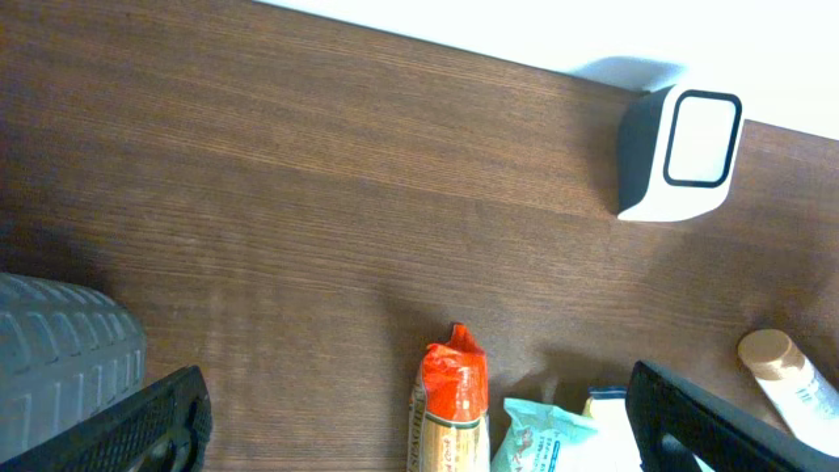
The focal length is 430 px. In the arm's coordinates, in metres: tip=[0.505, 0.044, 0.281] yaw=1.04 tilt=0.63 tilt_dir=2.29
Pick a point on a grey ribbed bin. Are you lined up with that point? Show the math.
Grey ribbed bin: pixel (71, 334)
Going straight down, the gripper lands at: (346, 318)
Offset right in the image ≈ -0.156 m
Offset up in the image ≈ -0.002 m
Image right, in the arm's axes = (cos(yaw), sin(yaw)) = (cos(1.04), sin(1.04)) = (0.506, 0.862)
Image up, in the arm's axes = (-sin(yaw), cos(yaw)) = (-0.862, 0.506)
Move = offset right × image right + offset up × image up = -0.156 × (0.506, 0.862) + (-0.002) × (-0.862, 0.506) = (-0.077, -0.135) m
Goal = tip + move = (0.505, 0.044) + (-0.077, -0.135) = (0.428, -0.091) m
Distance to move = √((-0.077)² + (-0.135)²) = 0.155 m
Lined up (within 0.02 m)? 0.155 ≥ 0.02, so no
